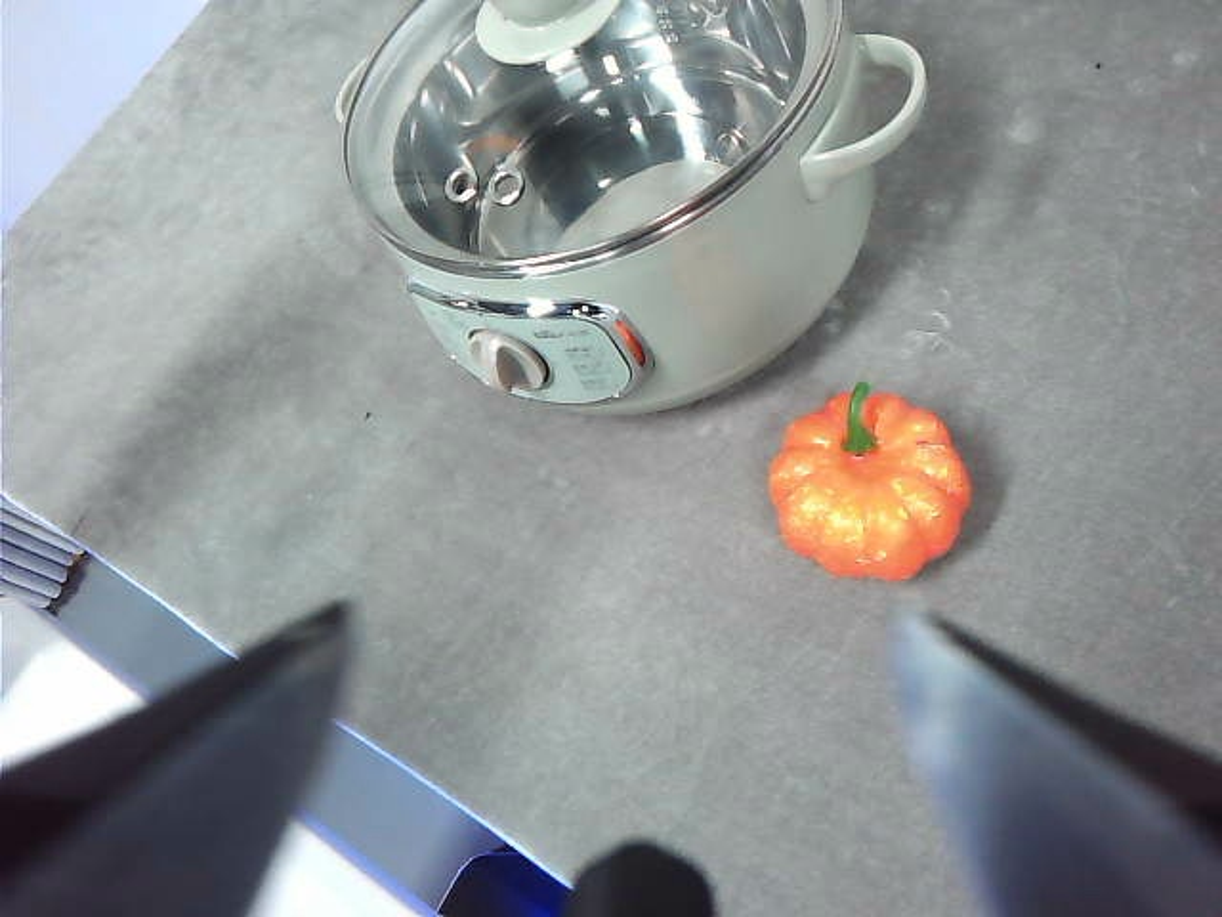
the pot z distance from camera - 14.2 inches
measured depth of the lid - 20.0 inches
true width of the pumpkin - 3.2 inches
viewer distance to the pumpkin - 13.9 inches
